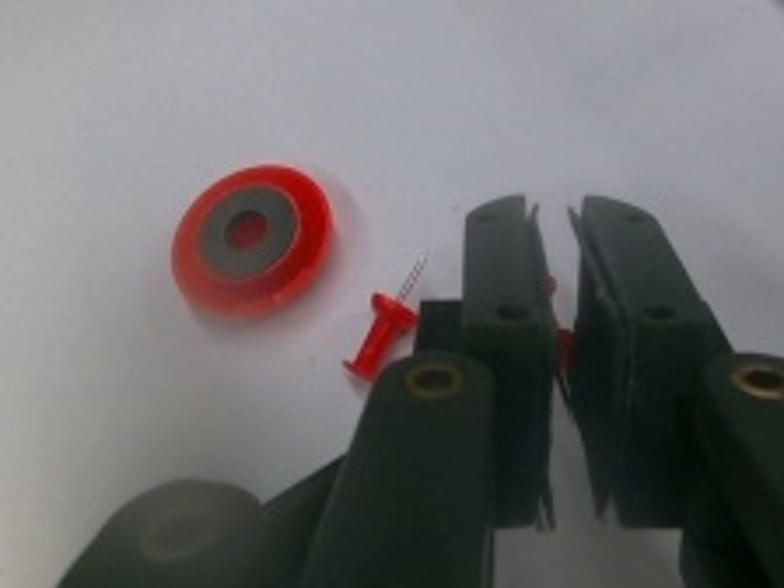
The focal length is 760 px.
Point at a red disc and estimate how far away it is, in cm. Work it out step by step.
Location: (250, 243)
Endpoints: (176, 239), (327, 239)
Span in the image = 327 - 176 = 151 px
True span ≈ 2.7 cm
Distance = focal length × true span / span in the image = 760 × 2.7 / 151 = 13.6 cm
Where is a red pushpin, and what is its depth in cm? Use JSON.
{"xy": [393, 320], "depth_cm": 12.3}
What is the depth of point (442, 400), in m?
0.067
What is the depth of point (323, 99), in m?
0.155
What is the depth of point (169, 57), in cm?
16.8
